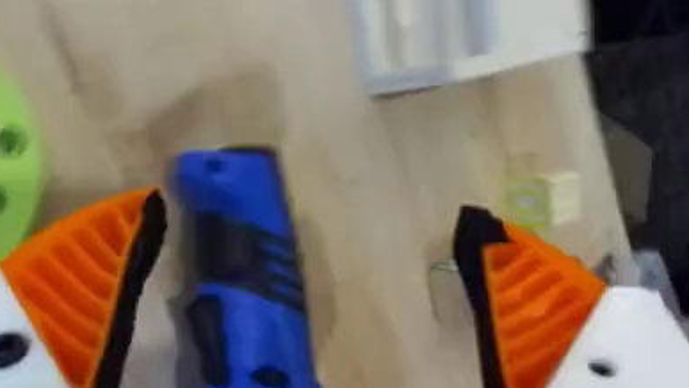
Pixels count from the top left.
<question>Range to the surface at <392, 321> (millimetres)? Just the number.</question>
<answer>339</answer>
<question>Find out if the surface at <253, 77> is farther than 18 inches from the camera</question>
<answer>No.</answer>
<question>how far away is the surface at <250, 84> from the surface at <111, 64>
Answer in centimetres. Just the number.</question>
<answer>6</answer>
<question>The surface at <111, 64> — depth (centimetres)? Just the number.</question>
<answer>24</answer>
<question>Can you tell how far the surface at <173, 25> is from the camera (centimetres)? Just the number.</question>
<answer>25</answer>
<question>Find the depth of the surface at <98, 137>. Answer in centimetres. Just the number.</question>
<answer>24</answer>
